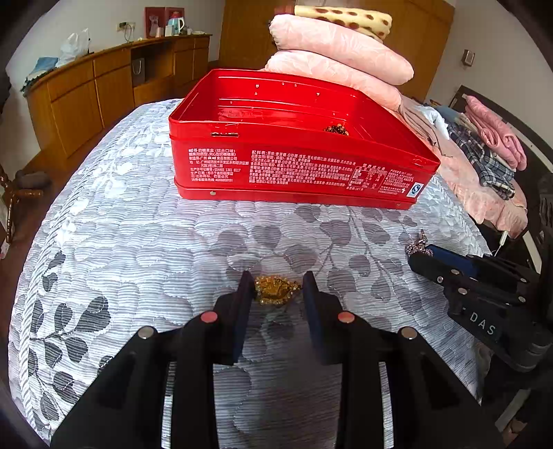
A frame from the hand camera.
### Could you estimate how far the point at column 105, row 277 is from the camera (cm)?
10 centimeters.

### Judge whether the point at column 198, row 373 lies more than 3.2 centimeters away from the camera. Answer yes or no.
Yes.

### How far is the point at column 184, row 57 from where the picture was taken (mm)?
1525 millimeters.

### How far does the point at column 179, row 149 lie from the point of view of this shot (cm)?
12 centimeters.

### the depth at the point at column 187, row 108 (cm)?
15 centimeters.

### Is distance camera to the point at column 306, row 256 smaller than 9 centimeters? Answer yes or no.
No.

